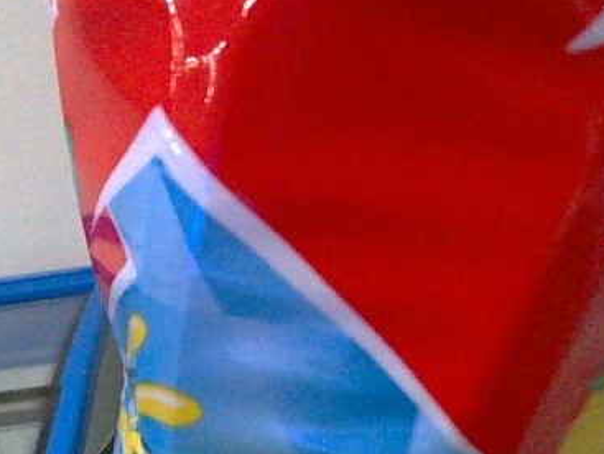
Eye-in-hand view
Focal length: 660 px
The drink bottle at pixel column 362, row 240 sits 6.1 centimetres from the camera.
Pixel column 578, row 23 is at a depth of 5.9 centimetres.
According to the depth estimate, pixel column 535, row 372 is 6.3 centimetres from the camera.
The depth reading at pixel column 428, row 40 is 5.9 centimetres.
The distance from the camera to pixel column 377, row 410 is 6.3 centimetres.
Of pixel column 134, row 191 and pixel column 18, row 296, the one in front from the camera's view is pixel column 134, row 191.
